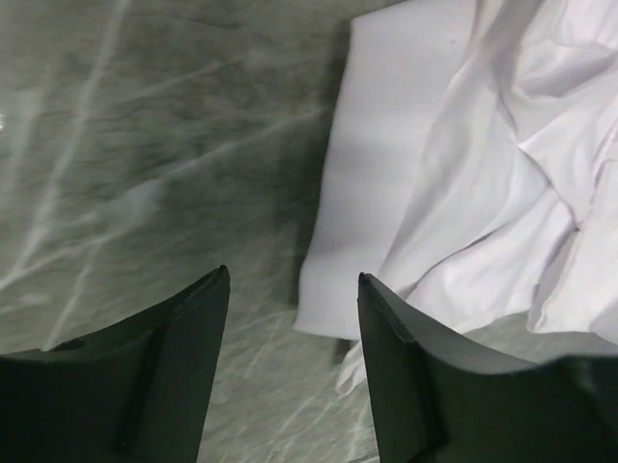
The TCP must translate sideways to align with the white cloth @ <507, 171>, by 11.4 centimetres to the right.
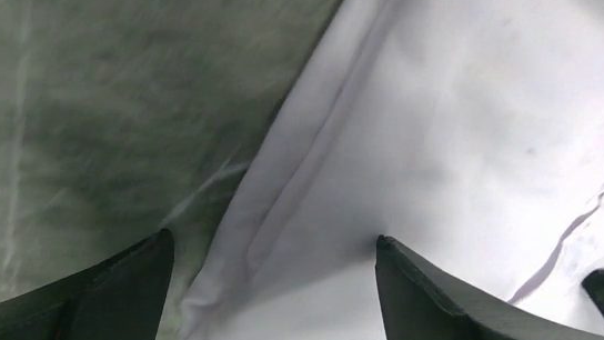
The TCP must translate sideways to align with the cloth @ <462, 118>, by 6.6 centimetres to the right.
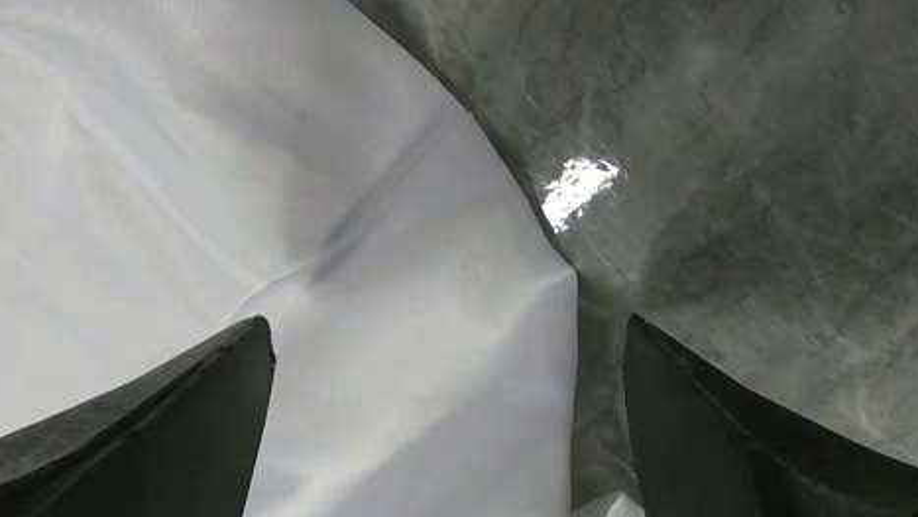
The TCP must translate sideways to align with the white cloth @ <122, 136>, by 7.2 centimetres to the left.
